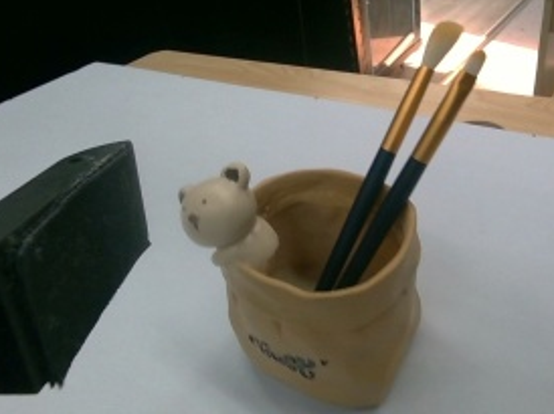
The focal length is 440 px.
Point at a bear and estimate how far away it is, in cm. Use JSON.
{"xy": [225, 227], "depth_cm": 15.0}
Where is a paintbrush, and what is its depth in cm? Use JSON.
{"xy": [445, 33], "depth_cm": 16.9}
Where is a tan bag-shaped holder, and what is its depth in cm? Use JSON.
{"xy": [326, 338], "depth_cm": 15.3}
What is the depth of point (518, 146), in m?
0.32
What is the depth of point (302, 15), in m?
1.45
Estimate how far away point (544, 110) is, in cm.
38.8
